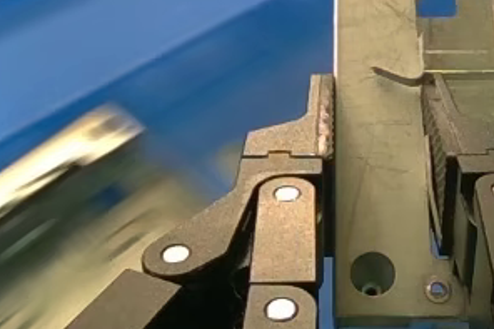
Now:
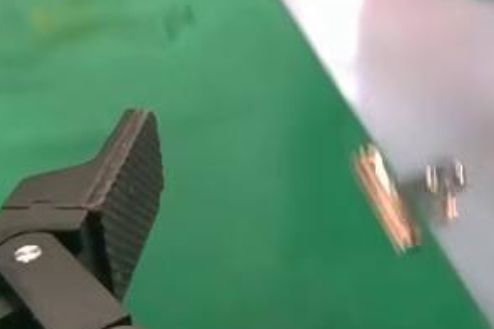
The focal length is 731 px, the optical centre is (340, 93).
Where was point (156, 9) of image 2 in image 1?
out of view
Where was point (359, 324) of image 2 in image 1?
out of view
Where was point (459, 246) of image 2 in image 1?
out of view
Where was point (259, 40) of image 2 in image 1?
out of view
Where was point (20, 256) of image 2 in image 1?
on the gripper
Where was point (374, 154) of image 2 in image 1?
out of view
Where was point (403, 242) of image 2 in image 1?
out of view
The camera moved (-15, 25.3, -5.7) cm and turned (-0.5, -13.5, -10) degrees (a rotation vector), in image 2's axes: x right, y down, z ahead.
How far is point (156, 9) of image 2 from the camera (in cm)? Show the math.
Match in image 1: out of view, so can't triangulate
Depth by eye ~ 58.5 cm
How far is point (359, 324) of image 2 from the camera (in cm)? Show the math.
Match in image 1: out of view, so can't triangulate
Depth by eye ~ 38.6 cm
